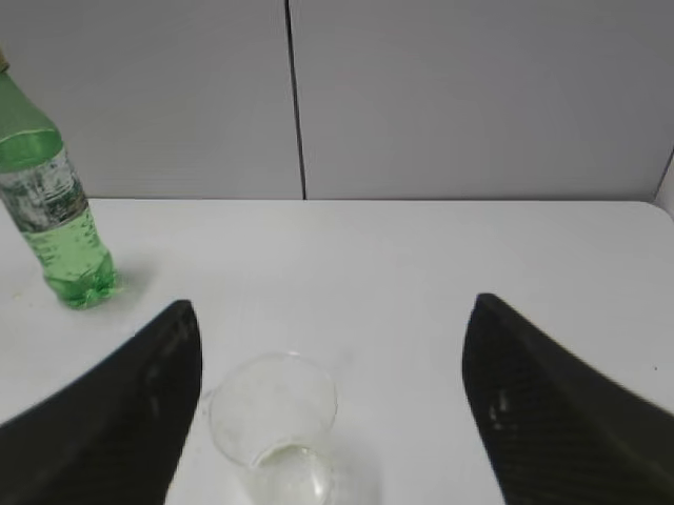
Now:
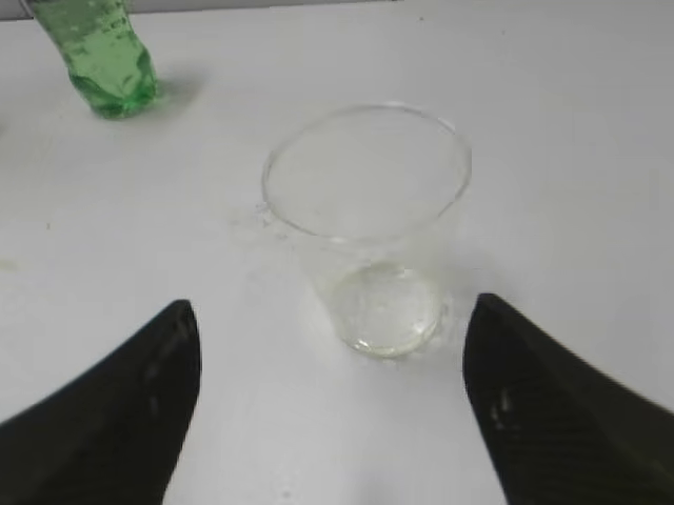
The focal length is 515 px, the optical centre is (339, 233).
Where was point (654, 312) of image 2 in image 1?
[469, 480]
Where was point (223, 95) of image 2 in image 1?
[171, 286]
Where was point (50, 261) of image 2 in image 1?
hidden
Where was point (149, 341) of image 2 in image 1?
on the gripper
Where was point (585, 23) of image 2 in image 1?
[441, 235]
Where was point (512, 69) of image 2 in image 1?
[389, 273]
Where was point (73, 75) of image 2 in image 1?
[47, 275]
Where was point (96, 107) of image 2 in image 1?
[62, 299]
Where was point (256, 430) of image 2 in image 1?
out of view
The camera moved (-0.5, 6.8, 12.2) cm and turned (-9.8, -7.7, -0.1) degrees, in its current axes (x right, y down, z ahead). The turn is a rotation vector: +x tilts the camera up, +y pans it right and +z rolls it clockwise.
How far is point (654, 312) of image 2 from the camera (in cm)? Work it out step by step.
In image 1: (469, 480)
Lens distortion: small
Without the rotation = (469, 480) rotated by (9.8, 7.7, 0.1) degrees = (534, 387)
Shift in x = 534 - 654 = -120 px
Pixels from centre = 534 - 339 = 195 px
Depth = (focal length · move right - pixels from centre · move ahead) / shift = (515 · (-0.5) - 195 · 12.2) / (-120) = (-257.5 - 2379) / (-120) = -2636.5 / (-120) = 22.0 cm
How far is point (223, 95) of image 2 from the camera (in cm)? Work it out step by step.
In image 1: (171, 286)
Lens distortion: small
Without the rotation = (171, 286) rotated by (9.8, 7.7, 0.1) degrees = (245, 197)
Shift in y = 197 - 95 = 102 px
Pixels from centre = 197 - 233 = -36 px
Depth = (focal length · move down - pixels from centre · move ahead) / shift = (515 · 6.8 - (-36) · 12.2) / 102 = (3502 - (-439.2)) / 102 = 3941.2 / 102 = 38.6 cm
